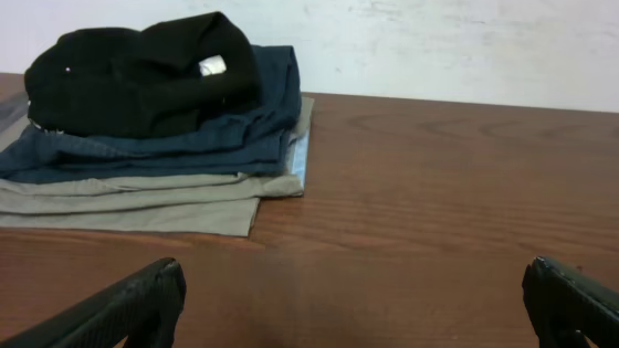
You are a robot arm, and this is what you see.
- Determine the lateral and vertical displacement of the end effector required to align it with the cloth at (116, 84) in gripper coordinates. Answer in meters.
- left by 0.245 m and down by 0.028 m
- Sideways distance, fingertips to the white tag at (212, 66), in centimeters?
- left by 16.8 cm
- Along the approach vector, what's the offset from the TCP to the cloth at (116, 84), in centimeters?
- 28.4 cm
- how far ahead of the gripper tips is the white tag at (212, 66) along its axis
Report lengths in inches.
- 13.7 in
